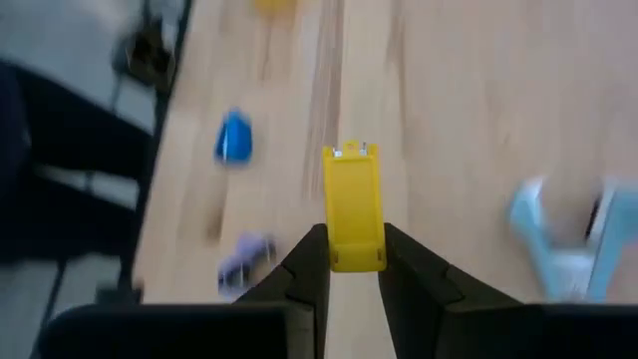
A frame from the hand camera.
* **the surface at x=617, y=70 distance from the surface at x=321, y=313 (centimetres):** 20.6
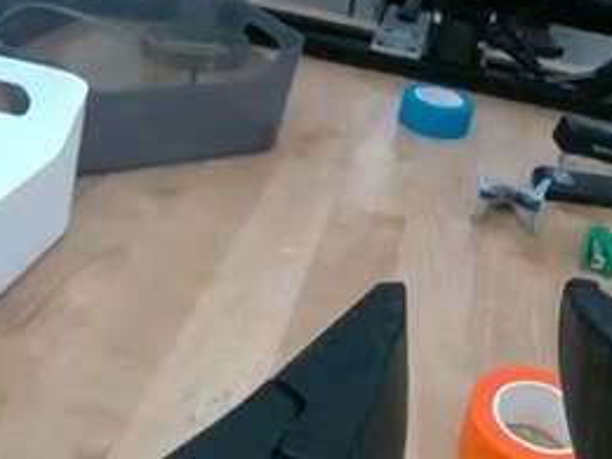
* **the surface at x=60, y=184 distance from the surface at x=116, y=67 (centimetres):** 26.8
